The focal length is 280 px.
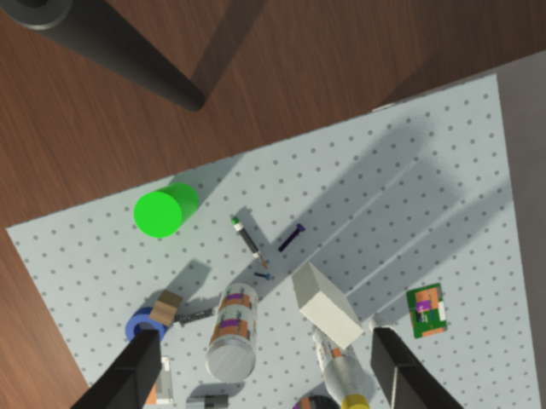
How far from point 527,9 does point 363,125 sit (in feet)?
4.037

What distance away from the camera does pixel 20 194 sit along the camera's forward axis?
43.71 inches

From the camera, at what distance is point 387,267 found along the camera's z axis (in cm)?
42.4

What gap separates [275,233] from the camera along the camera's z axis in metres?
0.406

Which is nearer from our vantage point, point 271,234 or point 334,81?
point 271,234

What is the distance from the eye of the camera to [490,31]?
1.060m

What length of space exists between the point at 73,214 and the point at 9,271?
3.804 feet

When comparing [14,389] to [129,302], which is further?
[14,389]

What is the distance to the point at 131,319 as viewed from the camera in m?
0.403

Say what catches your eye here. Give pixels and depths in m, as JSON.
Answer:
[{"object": "bolt", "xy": [263, 275], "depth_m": 0.412}, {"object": "bottle", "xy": [340, 371], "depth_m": 0.332}, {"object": "box", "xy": [326, 305], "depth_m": 0.332}, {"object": "can", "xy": [234, 335], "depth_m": 0.297}, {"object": "pencil", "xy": [248, 241], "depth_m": 0.397}, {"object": "cylinder", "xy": [165, 210], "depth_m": 0.308}]

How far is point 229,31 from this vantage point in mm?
1026

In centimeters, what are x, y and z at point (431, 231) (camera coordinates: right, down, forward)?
(23.3, 4.0, 41.5)

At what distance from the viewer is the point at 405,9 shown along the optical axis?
1034 mm

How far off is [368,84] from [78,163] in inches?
45.68

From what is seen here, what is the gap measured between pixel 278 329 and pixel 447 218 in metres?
0.302

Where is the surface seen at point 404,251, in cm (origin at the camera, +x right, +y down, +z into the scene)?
(19.6, 7.0, 41.9)

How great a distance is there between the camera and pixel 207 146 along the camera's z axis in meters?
1.102

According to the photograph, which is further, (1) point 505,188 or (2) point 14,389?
(2) point 14,389
